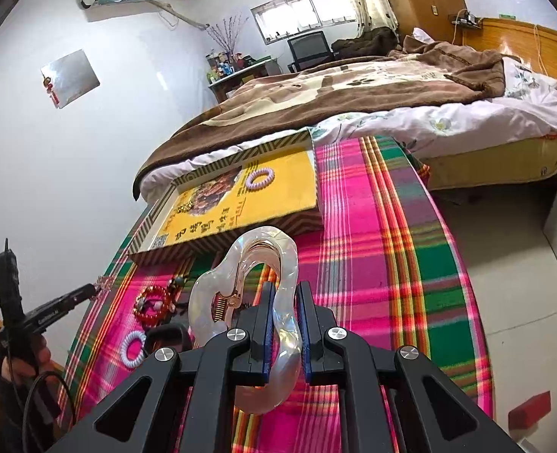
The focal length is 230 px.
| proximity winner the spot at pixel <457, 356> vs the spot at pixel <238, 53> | the spot at pixel <457, 356> |
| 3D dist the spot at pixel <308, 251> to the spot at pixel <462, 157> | 0.58 meters |
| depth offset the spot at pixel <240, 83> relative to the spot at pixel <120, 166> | 1.02 meters |
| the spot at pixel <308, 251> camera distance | 0.25 meters |
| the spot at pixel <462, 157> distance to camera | 0.49 meters |
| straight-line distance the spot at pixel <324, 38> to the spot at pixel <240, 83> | 1.11 meters |
